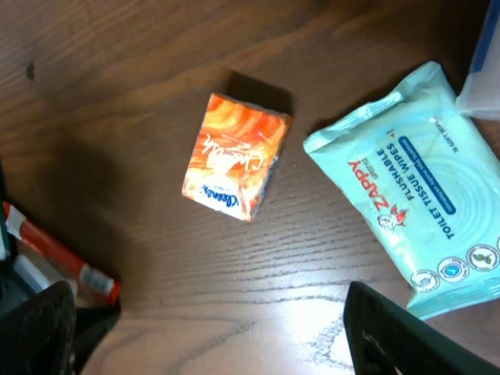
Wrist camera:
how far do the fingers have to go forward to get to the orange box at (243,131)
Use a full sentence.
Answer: The axial distance from the jaws to the orange box at (243,131) is 13.7 centimetres.
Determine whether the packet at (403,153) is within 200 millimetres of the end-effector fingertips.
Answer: yes
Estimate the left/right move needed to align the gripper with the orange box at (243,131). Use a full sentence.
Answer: The TCP must translate sideways to align with the orange box at (243,131), by 2.3 centimetres right.
